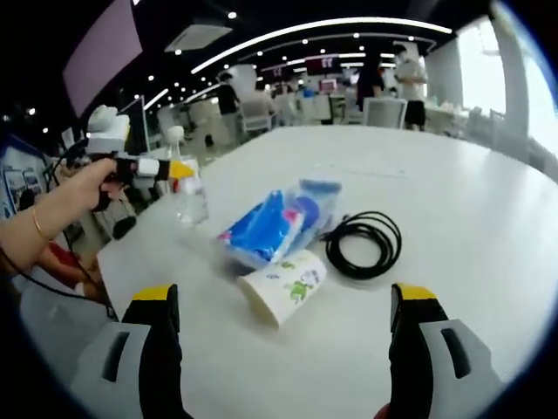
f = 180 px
From this vantage point, how far off is the point at (256, 183)?
(a) 1031 millimeters
(b) 2216 millimeters
(c) 480 millimeters
(d) 223 millimeters
(c) 480 millimeters
Which object lies further away from the lens, the point at (196, 191) or the point at (283, 160)?
(a) the point at (283, 160)
(b) the point at (196, 191)
(a) the point at (283, 160)
Which would the camera see as farther away: the point at (207, 84) or the point at (268, 204)?
(a) the point at (207, 84)
(b) the point at (268, 204)
(a) the point at (207, 84)
